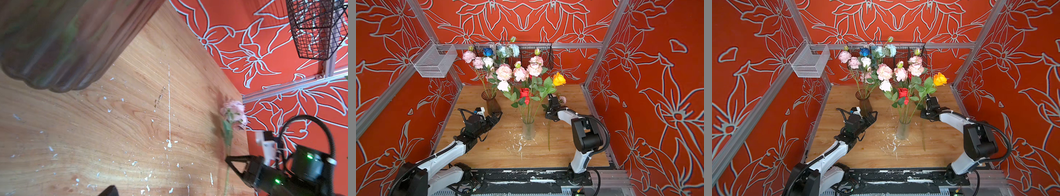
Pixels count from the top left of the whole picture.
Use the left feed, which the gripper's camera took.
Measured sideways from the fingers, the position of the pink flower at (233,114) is 13.8 cm right.
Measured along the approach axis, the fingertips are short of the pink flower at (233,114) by 38.3 cm.
